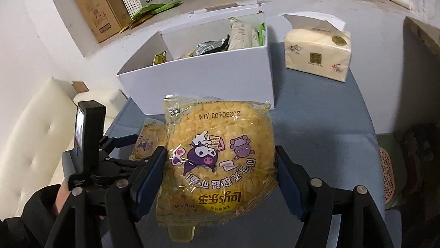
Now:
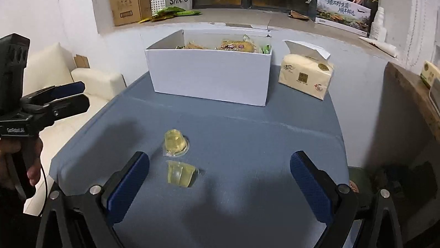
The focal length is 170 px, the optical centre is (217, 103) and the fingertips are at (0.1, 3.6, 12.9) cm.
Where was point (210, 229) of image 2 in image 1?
out of view
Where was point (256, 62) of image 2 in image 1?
[250, 58]
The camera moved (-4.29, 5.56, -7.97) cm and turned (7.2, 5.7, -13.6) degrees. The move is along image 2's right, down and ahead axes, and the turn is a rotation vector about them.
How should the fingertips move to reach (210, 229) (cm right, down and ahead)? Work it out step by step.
Match in image 1: out of view, so can't triangulate
Depth by eye ≈ 16.9 cm
Right of the camera ≈ -0.9 cm
Down from the camera ≈ 15.6 cm
From the fingertips = (right, down, depth) - fingertips = (-0.9, 15.6, 16.9) - (0.1, 3.6, 12.9) = (-1.0, 12.0, 4.0) cm
Between the fingers? no
